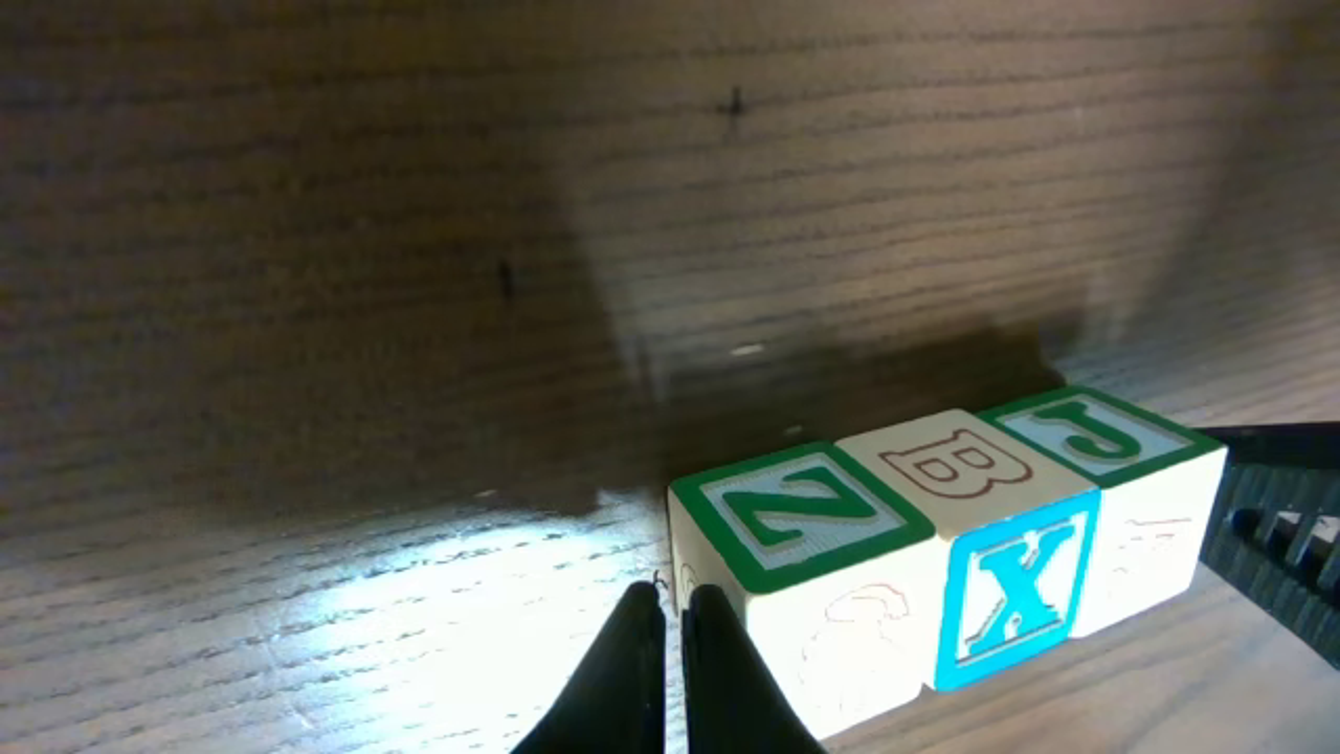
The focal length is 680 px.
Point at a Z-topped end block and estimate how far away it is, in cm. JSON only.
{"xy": [811, 543], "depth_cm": 9.1}
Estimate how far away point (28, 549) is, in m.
0.079
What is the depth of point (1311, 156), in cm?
14.1
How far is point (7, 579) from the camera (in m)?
0.080
